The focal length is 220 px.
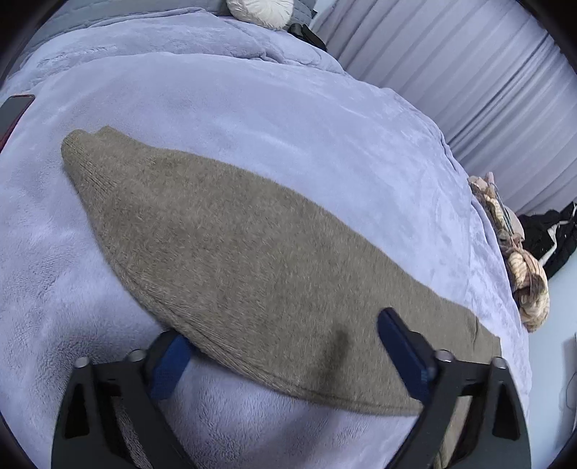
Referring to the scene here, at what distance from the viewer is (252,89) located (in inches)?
8.46

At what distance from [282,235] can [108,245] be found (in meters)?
0.099

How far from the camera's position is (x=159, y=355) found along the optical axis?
64mm

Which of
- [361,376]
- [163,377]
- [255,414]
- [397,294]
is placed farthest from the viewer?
[397,294]

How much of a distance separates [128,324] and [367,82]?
187.3cm

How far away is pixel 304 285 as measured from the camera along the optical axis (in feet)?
0.414

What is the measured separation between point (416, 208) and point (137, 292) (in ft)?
1.025

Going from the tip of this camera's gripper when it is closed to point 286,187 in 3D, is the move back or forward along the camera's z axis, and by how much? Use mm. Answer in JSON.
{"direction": "forward", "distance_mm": 22}

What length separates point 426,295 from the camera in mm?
191

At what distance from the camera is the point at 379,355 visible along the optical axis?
12.6 cm

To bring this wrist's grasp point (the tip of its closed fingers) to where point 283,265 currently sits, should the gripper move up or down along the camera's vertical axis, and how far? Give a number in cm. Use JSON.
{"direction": "up", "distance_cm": 2.4}

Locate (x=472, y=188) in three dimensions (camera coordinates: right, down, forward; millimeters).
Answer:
(840, -269, 751)

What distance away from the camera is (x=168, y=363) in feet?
0.217

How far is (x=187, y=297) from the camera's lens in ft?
0.303

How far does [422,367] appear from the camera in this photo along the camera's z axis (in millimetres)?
63

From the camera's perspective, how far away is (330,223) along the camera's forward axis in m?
0.157

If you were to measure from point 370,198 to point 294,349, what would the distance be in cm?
16.5

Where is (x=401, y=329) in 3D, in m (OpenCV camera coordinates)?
(0.050, 0.038, 0.087)

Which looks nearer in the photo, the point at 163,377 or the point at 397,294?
the point at 163,377

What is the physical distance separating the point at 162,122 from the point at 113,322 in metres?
0.146

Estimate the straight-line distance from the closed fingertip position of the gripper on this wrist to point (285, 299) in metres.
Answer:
0.015

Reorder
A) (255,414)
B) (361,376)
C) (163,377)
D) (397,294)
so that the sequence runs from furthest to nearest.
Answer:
(397,294) → (361,376) → (255,414) → (163,377)

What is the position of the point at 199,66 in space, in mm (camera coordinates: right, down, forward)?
(-113, -223, 192)

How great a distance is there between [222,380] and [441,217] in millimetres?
393

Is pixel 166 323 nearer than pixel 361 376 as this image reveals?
Yes

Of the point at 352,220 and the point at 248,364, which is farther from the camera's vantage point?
the point at 352,220

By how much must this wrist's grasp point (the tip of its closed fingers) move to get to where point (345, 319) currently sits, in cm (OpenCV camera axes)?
(3.4, 1.0, -0.1)
